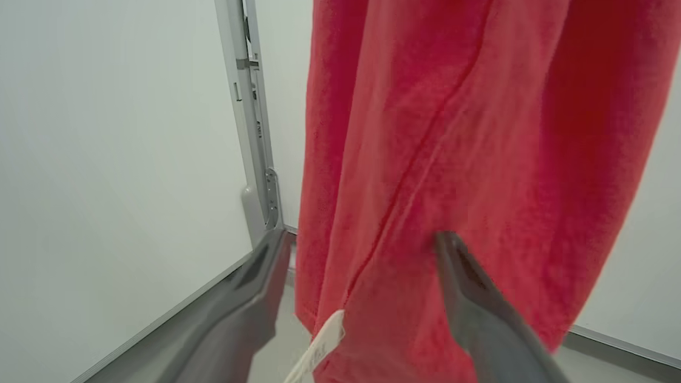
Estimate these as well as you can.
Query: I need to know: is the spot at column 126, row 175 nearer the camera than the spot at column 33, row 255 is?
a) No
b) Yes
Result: a
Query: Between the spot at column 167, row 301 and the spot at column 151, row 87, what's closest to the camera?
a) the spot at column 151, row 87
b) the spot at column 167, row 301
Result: a
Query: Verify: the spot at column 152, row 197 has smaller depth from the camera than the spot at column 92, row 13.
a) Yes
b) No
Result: b
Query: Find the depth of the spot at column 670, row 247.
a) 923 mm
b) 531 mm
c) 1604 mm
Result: b
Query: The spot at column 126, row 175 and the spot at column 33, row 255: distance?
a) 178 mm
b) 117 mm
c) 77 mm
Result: a
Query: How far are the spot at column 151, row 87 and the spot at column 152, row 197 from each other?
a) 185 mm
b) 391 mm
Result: a
